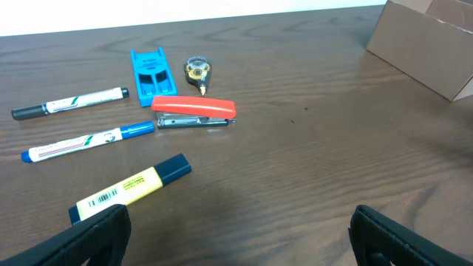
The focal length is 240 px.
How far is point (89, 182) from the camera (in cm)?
25.1
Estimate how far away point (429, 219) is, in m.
0.242
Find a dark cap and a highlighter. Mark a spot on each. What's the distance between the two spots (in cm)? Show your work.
Dark cap: at (173, 168), depth ≈ 25.2 cm
Highlighter: at (153, 178), depth ≈ 24.3 cm
Difference across the image ≈ 2.0 cm
Depth difference = 25.2 - 24.3 = 0.9 cm
Straight-line distance = sqrt(difference across the image^2 + depth difference^2) = sqrt(2.0^2 + 0.9^2) = 2.2 cm
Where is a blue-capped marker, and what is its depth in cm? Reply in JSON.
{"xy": [40, 154], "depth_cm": 26.1}
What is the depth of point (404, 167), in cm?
28.7
